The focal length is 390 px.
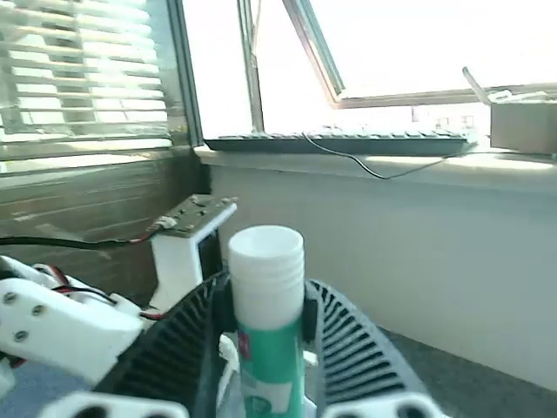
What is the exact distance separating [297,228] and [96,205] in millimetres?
378

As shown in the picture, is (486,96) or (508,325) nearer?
(508,325)

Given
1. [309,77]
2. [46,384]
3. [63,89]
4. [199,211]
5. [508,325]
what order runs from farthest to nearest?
[309,77], [63,89], [46,384], [508,325], [199,211]

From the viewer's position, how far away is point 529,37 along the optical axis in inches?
28.72

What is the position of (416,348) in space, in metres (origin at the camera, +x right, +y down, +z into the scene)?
(0.179, 0.195, 0.552)

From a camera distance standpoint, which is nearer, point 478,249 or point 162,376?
point 162,376

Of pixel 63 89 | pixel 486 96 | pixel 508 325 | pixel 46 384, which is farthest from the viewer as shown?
pixel 486 96

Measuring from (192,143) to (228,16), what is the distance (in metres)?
0.295

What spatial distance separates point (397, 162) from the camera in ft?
1.609

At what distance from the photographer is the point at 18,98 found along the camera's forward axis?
2.086 ft

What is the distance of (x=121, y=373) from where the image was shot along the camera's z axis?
8.2 cm

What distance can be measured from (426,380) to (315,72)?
83.0 cm

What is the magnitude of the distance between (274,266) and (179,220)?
0.115 meters

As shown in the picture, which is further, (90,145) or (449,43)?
(449,43)

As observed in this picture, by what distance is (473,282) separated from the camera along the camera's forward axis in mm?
497

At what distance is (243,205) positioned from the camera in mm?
788

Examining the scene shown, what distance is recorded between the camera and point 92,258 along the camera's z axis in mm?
745

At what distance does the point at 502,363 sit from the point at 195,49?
0.778 meters

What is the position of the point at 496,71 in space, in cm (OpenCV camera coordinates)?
(42.2, -27.9, 79.9)

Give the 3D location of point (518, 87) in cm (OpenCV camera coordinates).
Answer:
(45.1, -23.9, 77.3)

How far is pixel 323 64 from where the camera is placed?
104.2 cm

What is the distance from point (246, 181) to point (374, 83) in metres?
0.478

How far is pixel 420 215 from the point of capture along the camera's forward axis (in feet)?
1.723
